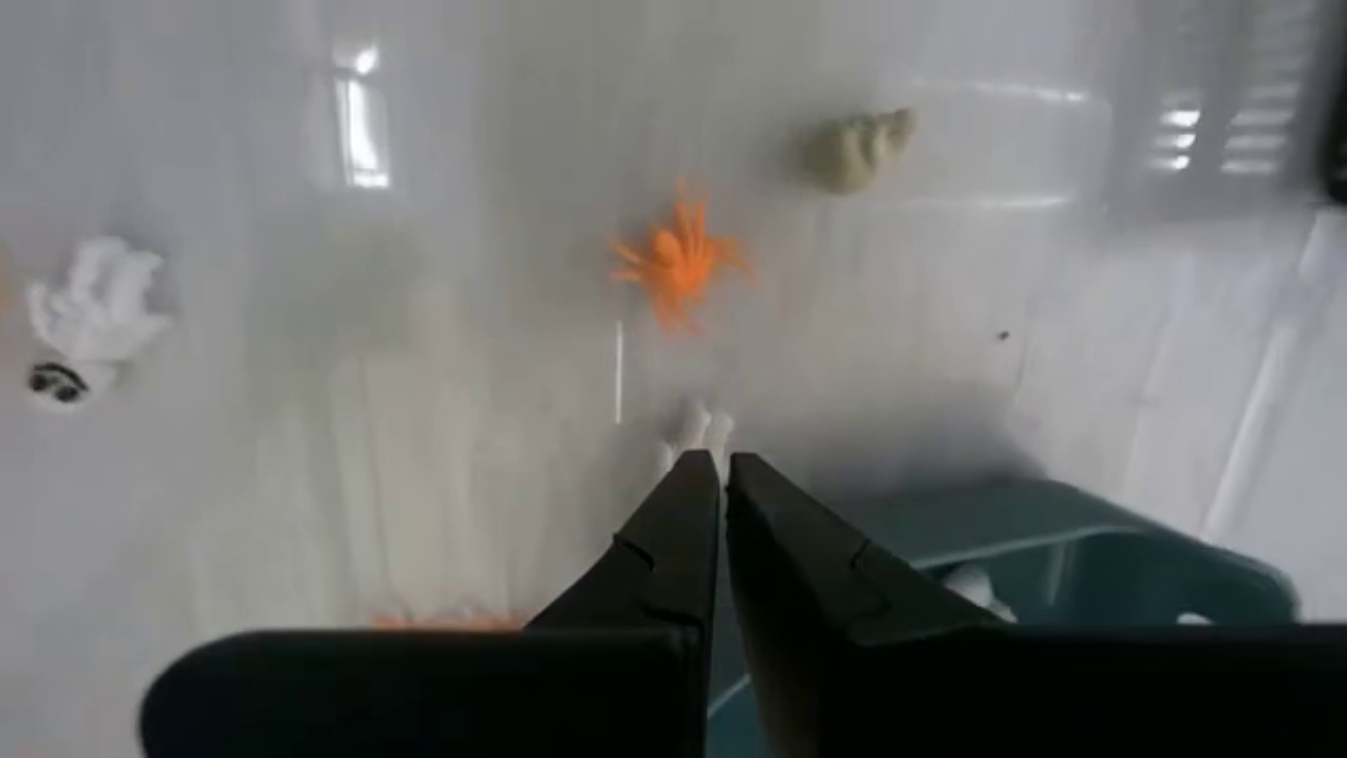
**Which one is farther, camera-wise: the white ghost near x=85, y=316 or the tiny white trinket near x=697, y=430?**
It's the tiny white trinket.

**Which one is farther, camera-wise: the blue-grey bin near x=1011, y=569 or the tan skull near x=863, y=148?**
It's the blue-grey bin.

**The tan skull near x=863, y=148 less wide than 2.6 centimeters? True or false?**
True

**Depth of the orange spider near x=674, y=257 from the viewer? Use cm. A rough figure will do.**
Depth: 16 centimeters.

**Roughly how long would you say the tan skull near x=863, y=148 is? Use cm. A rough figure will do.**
2 centimeters.

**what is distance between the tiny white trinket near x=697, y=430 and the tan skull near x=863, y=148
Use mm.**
Around 76 millimeters.

